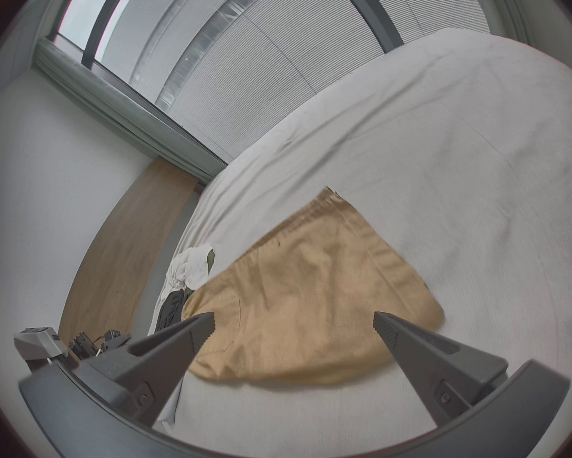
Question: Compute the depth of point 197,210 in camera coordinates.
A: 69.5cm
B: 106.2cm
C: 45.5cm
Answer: B

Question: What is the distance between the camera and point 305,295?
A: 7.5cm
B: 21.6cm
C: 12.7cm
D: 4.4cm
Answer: B

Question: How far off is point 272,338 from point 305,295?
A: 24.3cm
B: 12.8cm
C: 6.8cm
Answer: C

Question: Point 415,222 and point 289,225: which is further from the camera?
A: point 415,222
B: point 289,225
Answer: B

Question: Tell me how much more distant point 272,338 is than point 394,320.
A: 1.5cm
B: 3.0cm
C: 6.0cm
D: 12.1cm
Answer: D

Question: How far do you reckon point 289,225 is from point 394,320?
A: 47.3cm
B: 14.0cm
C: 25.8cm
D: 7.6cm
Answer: C

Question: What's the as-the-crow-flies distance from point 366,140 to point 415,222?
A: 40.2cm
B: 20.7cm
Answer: B

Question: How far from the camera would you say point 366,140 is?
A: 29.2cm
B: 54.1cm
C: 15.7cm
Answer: A

